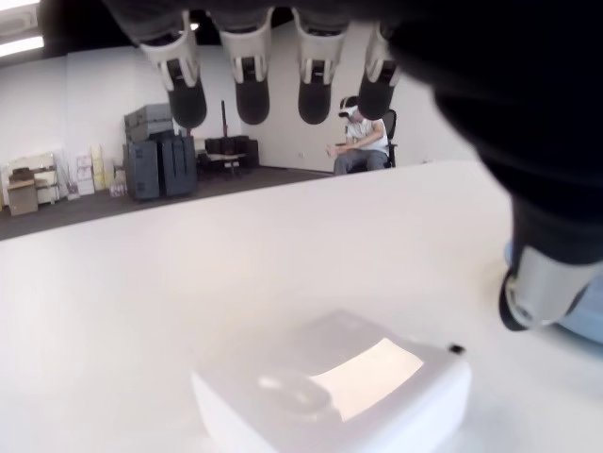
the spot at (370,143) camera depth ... 392.1 cm.
